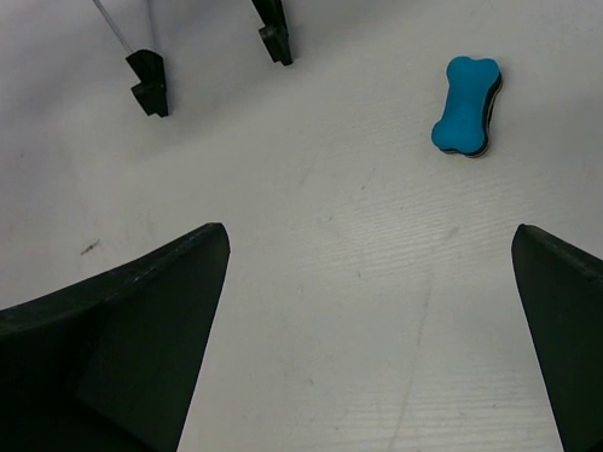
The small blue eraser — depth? The z-distance from the camera to the small blue eraser is 34.3 cm.
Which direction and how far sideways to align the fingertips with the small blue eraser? The off-center distance of the small blue eraser from the gripper centerline is 7.9 cm right.
